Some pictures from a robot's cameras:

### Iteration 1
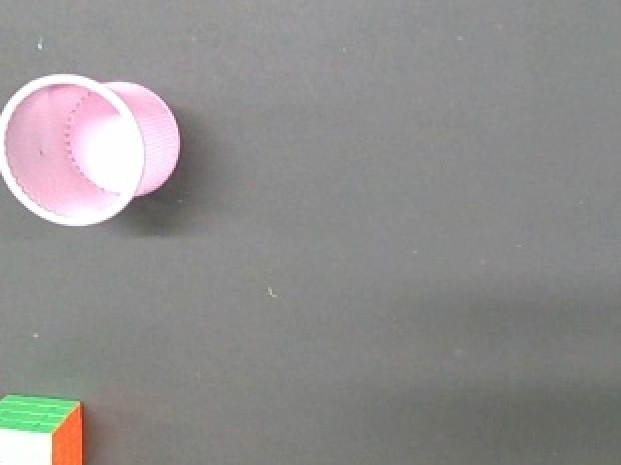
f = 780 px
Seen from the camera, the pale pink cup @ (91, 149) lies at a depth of 56.5 centimeters.
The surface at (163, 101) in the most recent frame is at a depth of 55.9 centimeters.
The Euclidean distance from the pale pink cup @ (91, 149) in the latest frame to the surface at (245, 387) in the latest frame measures 20.9 centimeters.

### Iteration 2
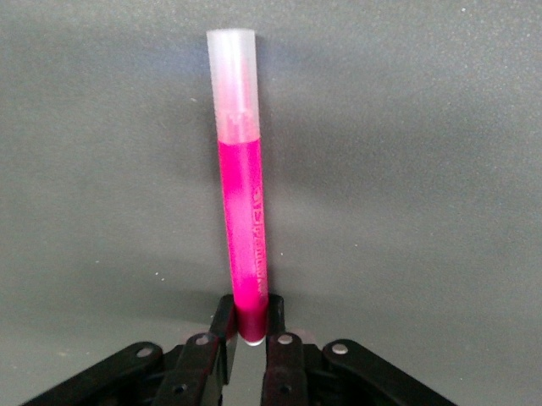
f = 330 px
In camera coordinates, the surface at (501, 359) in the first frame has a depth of 57.1 centimeters.
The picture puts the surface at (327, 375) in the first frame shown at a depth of 58.8 centimeters.
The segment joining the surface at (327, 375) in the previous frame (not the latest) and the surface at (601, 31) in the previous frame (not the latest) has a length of 31.4 centimeters.
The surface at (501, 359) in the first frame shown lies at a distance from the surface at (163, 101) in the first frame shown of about 31.0 centimeters.
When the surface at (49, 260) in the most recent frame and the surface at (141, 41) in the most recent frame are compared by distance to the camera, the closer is the surface at (141, 41) in the most recent frame.
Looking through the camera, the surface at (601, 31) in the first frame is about 52.1 centimeters away.
